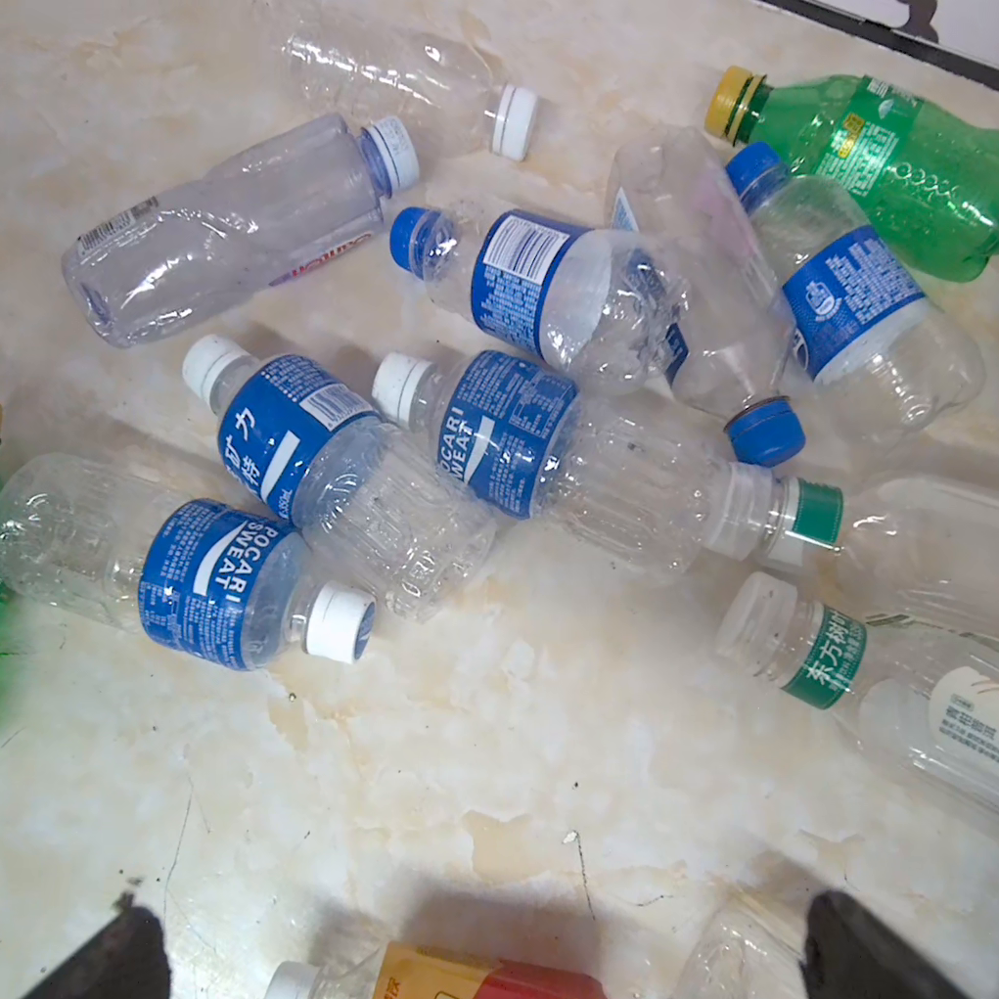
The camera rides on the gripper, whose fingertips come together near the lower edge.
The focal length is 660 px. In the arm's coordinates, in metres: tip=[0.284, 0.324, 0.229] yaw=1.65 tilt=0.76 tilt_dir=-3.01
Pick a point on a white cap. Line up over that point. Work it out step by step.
White cap: pixel (292, 984)
Where the gripper would land: (498, 821)
Error right in the picture ≈ -0.079 m
Error up in the picture ≈ -0.052 m
Picture right, in the arm's axes = (cos(yaw), sin(yaw)) = (cos(1.65), sin(1.65)) = (-0.079, 0.997)
Picture up, in the arm's axes = (-sin(yaw), cos(yaw)) = (-0.997, -0.079)
Move = error right · picture right + error up · picture up = -0.079 · (-0.079, 0.997) + (-0.052) · (-0.997, -0.079) = (0.058, -0.075) m
Goal = tip + move = (0.284, 0.324) + (0.058, -0.075) = (0.342, 0.249) m
Length of the move = √(0.058² + (-0.075)²) = 0.095 m
Already lined up (within 0.02 m)? 0.095 ≥ 0.02, so no
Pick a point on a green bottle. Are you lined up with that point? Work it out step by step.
Green bottle: pixel (944, 181)
Where the gripper would land: (498, 821)
Error right in the picture ≈ 0.217 m
Error up in the picture ≈ 0.273 m
Picture right, in the arm's axes = (cos(yaw), sin(yaw)) = (cos(1.65), sin(1.65)) = (-0.079, 0.997)
Picture up, in the arm's axes = (-sin(yaw), cos(yaw)) = (-0.997, -0.079)
Move = error right · picture right + error up · picture up = 0.217 · (-0.079, 0.997) + 0.273 · (-0.997, -0.079) = (-0.289, 0.195) m
Goal = tip + move = (0.284, 0.324) + (-0.289, 0.195) = (-0.005, 0.519) m
Length of the move = √((-0.289)² + 0.195²) = 0.349 m
Lined up (within 0.02 m)? 0.349 ≥ 0.02, so no
